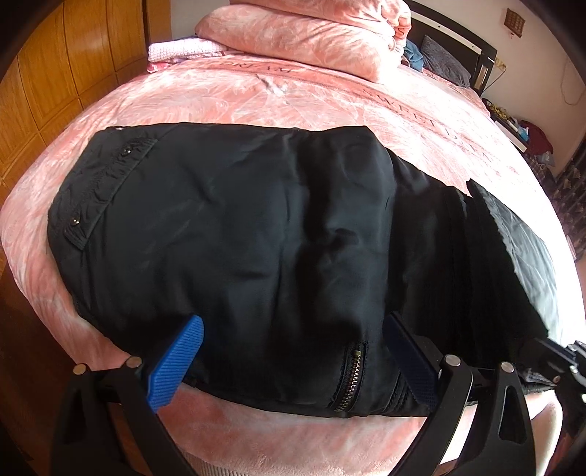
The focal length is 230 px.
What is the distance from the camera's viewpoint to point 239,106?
289mm

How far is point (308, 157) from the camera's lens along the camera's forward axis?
0.183 m

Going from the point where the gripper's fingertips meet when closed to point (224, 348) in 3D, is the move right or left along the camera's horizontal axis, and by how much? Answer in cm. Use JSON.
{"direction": "left", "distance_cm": 3.6}

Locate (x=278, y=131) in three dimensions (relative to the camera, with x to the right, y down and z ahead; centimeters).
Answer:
(-1.3, -11.6, 19.9)

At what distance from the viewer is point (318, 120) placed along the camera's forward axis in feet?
0.932

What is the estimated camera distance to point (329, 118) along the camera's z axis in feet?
0.957

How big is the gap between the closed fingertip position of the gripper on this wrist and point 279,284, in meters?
0.015

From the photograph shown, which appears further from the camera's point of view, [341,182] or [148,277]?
[341,182]

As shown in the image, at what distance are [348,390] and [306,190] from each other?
0.140m

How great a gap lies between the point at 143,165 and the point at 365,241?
0.189 meters

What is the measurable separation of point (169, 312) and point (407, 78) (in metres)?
1.025

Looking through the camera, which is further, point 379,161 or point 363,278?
point 379,161

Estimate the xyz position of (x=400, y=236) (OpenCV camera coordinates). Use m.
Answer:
(0.085, -0.010, 0.162)

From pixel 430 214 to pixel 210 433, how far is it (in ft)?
0.763

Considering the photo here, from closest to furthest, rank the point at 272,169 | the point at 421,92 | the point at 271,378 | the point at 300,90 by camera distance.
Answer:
the point at 271,378, the point at 272,169, the point at 300,90, the point at 421,92

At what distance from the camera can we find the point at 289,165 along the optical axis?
178 millimetres

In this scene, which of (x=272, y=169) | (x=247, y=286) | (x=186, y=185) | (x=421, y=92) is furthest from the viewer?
(x=421, y=92)

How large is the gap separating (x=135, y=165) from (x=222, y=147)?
0.264 feet

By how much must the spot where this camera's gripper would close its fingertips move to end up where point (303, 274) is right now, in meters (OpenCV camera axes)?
(0.007, -0.019, 0.007)

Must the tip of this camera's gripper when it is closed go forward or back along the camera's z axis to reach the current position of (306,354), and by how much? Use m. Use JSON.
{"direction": "back", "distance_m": 0.020}

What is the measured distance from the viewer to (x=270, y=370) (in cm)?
10.6

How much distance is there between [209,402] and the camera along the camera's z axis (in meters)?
0.104

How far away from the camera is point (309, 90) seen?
0.348 metres

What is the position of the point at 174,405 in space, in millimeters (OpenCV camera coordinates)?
(-73, 97, 100)

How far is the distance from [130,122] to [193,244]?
1.061 feet

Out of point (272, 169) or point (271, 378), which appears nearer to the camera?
point (271, 378)

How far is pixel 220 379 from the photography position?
0.104 meters
